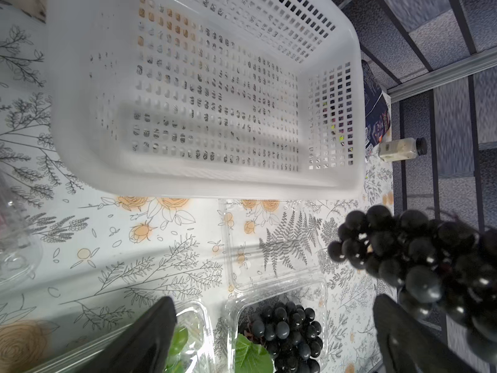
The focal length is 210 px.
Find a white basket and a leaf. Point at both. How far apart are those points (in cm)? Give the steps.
White basket: at (209, 96), depth ≈ 26.7 cm
Leaf: at (253, 358), depth ≈ 27.6 cm
Difference across the image ≈ 32.4 cm
Depth difference = 27.6 − 26.7 = 0.9 cm
Total distance = √(difference across the image² + depth difference²) = √(32.4² + 0.9²) = 32.4 cm
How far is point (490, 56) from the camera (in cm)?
44.0
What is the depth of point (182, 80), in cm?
24.7
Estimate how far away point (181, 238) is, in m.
0.239
